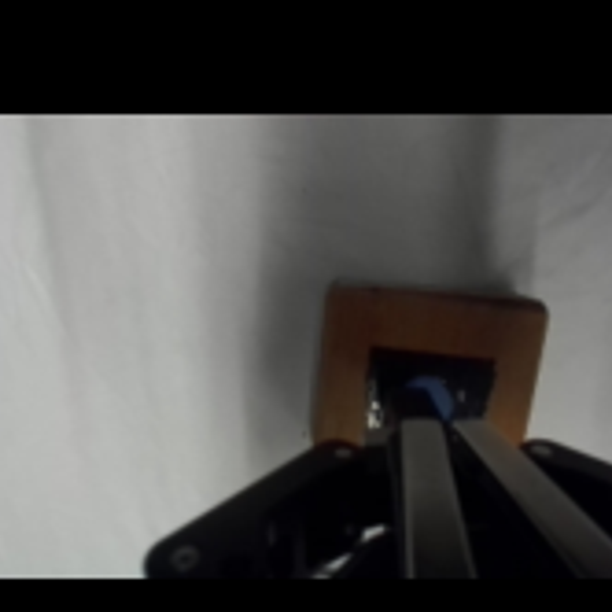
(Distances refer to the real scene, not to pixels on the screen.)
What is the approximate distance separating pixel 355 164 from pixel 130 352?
140 millimetres

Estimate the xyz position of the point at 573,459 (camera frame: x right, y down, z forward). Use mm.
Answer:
(62, 36, 98)

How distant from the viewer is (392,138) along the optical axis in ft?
0.666

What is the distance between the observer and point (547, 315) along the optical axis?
0.565 feet

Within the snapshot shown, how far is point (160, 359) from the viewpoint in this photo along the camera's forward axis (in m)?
0.223

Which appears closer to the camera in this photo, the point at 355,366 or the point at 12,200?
the point at 355,366

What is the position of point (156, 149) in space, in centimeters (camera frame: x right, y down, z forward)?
(-6.6, -6.9, 21.0)

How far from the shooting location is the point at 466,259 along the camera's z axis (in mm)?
207

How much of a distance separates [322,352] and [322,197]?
73 mm

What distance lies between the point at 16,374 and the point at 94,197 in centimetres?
9.9

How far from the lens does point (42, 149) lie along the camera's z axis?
0.701 ft

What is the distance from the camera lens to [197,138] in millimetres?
208

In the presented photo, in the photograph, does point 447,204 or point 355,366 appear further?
point 447,204

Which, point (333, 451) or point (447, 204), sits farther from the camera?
point (447, 204)

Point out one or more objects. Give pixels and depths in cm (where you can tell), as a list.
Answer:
- block [352, 366]: 17.9 cm
- black linkage [499, 525]

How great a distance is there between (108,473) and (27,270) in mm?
110

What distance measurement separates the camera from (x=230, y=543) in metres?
0.080

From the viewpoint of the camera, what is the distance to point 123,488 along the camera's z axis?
0.764 feet
